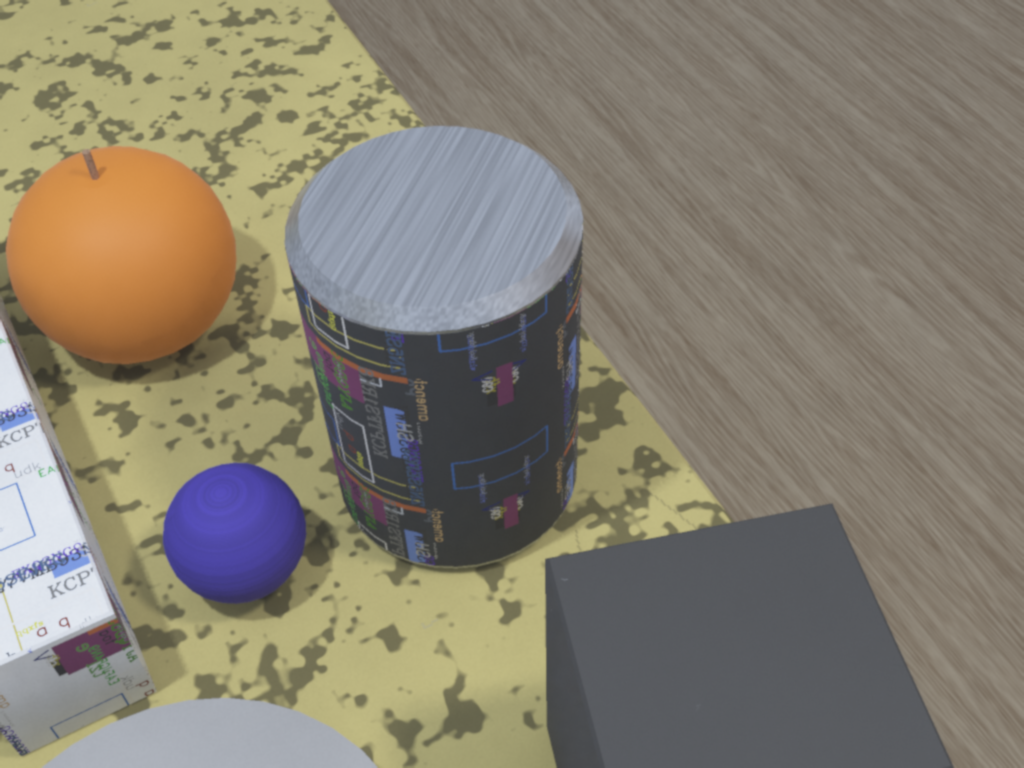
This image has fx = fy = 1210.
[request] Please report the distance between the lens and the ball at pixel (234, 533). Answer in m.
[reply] Roughly 0.33 m
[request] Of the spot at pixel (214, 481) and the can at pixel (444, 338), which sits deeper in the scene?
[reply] The spot at pixel (214, 481)
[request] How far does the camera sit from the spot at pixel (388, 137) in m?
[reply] Roughly 0.32 m
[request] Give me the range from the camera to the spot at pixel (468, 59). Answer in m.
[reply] Roughly 1.63 m
